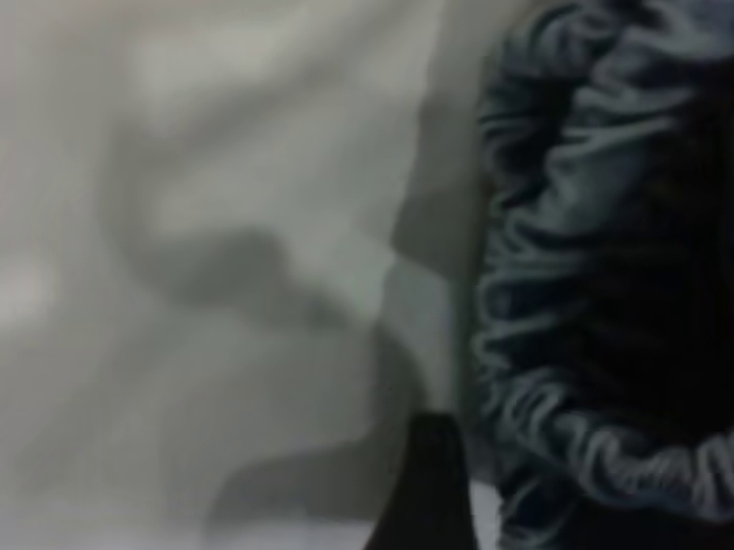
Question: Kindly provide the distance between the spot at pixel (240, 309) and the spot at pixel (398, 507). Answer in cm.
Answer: 3.6 cm

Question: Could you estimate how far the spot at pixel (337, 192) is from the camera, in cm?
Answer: 11.6 cm

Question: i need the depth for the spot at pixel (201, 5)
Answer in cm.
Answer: 10.0 cm

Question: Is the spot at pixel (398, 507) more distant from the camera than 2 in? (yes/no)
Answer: yes

